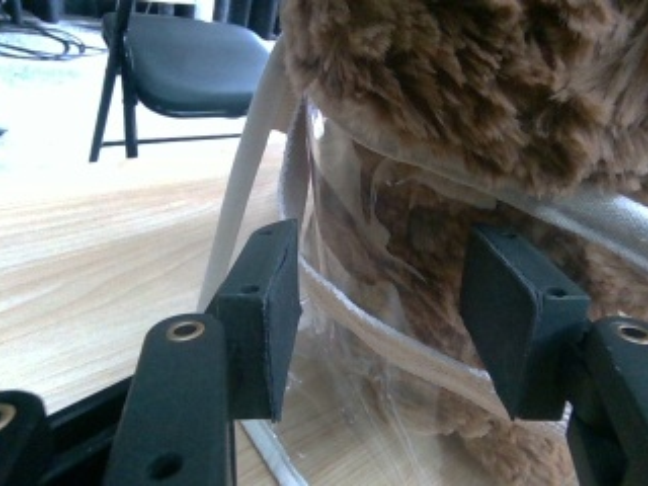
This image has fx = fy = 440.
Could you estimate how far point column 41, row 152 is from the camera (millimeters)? 1197
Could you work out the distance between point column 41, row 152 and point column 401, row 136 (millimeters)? 1362
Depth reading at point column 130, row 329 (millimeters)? 258
